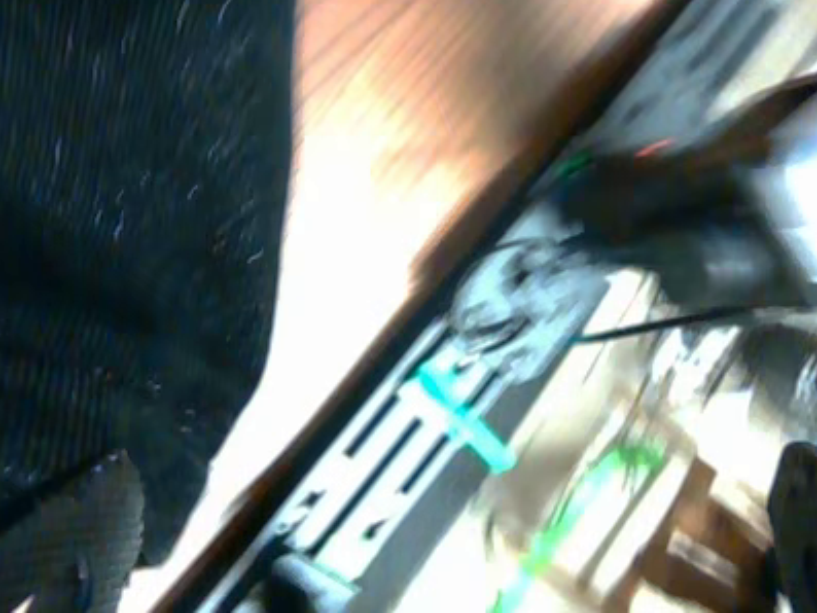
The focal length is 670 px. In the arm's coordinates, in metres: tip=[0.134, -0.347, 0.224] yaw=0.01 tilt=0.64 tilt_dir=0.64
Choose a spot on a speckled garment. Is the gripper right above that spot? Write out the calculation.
Speckled garment: at (36, 17)
Going straight down, the gripper lands at: (204, 302)
Error right in the picture ≈ -0.046 m
Error up in the picture ≈ 0.094 m
Picture right, in the arm's axes = (cos(yaw), sin(yaw)) = (cos(0.01), sin(0.01)) = (1.000, 0.010)
Picture up, in the arm's axes = (-sin(yaw), cos(yaw)) = (-0.010, 1.000)
Move = error right × picture right + error up × picture up = -0.046 × (1.000, 0.010) + 0.094 × (-0.010, 1.000) = (-0.047, 0.094) m
New position = tip + move = (0.134, -0.347) + (-0.047, 0.094) = (0.087, -0.253) m
Length of the move = √((-0.047)² + 0.094²) = 0.105 m
Lined up (within 0.02 m)? 0.105 ≥ 0.02, so no
